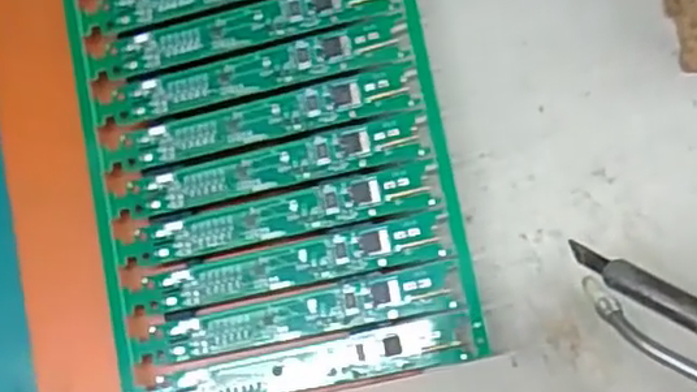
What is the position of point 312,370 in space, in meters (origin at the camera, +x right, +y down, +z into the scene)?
(-0.011, 0.057, 0.256)

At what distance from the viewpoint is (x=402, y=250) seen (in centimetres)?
26.1

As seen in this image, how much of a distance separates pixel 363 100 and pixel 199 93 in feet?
0.187

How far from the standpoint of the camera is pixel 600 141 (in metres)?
0.275

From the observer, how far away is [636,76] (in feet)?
0.911

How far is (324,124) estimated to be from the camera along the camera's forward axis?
0.895 feet

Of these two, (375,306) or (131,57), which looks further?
(131,57)

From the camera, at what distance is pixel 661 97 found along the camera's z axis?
0.275 meters

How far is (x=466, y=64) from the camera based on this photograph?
283 mm

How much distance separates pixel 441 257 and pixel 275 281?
5.5 centimetres

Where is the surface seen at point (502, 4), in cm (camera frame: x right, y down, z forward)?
(5.3, -6.4, 28.6)

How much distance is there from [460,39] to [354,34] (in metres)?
0.037

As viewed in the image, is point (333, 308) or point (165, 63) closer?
point (333, 308)

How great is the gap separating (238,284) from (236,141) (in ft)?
0.160

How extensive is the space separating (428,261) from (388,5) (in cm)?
8.7

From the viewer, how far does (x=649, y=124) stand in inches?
10.78

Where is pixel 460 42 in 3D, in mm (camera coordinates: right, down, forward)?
(39, -52, 284)

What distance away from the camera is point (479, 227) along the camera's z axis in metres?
0.272

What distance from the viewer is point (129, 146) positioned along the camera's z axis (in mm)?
283

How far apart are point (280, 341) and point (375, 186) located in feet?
0.195
